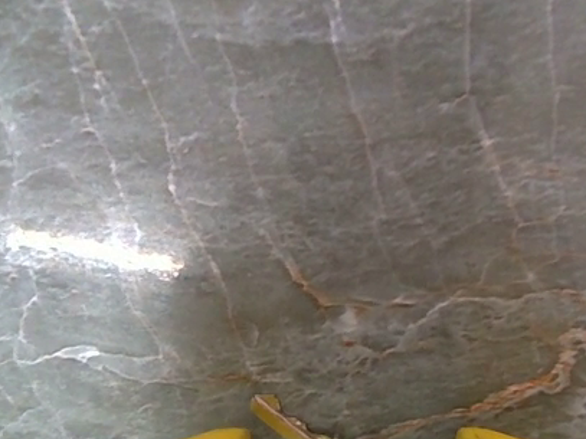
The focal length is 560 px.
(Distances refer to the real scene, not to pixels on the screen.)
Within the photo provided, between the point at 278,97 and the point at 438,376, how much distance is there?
0.048 m

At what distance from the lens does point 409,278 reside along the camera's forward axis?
0.080 metres

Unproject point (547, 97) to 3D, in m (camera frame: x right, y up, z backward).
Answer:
(0.033, 0.016, -0.070)

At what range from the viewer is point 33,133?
3.28 inches

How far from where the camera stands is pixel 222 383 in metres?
0.091

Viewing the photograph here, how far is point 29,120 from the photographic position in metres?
0.083

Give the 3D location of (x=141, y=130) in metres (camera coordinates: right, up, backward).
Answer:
(-0.021, 0.012, -0.080)

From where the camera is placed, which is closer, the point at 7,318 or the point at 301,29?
the point at 301,29

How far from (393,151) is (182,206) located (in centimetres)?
3.1

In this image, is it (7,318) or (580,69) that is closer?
(580,69)

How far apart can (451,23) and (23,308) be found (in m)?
0.076

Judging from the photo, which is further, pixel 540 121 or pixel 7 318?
pixel 7 318

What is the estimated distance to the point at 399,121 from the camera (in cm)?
7.4

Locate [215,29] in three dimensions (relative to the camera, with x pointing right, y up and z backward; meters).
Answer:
(-0.010, 0.024, -0.075)

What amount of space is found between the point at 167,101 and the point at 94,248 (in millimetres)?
25

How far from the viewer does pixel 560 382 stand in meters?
0.081

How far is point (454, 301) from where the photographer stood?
0.263ft

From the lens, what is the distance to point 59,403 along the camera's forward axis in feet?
0.318

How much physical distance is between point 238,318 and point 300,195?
0.073 feet

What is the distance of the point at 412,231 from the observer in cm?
7.8

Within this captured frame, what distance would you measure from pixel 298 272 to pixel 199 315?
17 mm
